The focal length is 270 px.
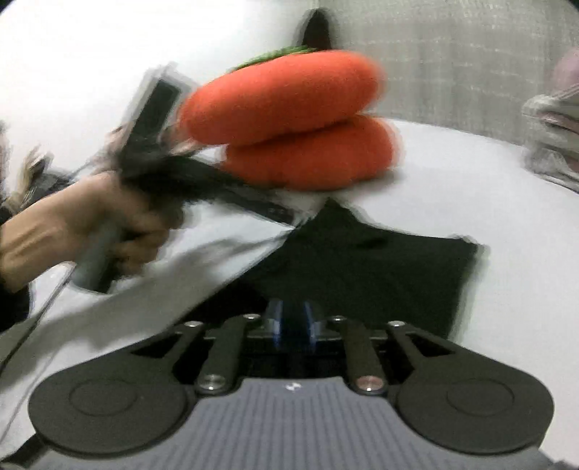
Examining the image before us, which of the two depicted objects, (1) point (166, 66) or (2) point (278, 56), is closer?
(2) point (278, 56)

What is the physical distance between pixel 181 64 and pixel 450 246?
6.206ft

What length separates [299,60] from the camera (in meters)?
0.340

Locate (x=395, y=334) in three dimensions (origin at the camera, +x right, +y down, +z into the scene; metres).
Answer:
(0.035, 0.031, 0.081)

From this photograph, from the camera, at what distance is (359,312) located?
0.185 metres

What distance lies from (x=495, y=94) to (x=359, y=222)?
2.067 metres

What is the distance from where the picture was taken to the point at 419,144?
28.36 inches

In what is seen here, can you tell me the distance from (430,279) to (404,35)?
2.342 m

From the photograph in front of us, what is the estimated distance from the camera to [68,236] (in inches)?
7.90

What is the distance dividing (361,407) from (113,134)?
945 millimetres

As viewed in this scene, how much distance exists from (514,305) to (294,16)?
273.8 centimetres

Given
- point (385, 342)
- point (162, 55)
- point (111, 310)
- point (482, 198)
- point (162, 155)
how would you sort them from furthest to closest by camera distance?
point (162, 55), point (482, 198), point (111, 310), point (162, 155), point (385, 342)

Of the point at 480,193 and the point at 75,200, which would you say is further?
the point at 480,193

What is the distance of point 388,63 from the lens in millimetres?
1807

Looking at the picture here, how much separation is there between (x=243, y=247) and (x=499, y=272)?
0.300 m

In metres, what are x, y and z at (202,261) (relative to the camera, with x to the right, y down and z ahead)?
(-0.102, 0.024, 0.298)

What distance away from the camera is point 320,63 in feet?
1.097

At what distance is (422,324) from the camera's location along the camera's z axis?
184mm

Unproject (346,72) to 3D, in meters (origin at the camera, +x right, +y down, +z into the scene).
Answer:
(0.084, -0.258, 0.345)

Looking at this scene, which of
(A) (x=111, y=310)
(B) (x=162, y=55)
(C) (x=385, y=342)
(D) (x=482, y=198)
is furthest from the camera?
(B) (x=162, y=55)

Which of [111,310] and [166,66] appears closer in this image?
[111,310]

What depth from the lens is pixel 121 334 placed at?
204mm

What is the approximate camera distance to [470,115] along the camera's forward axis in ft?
5.144
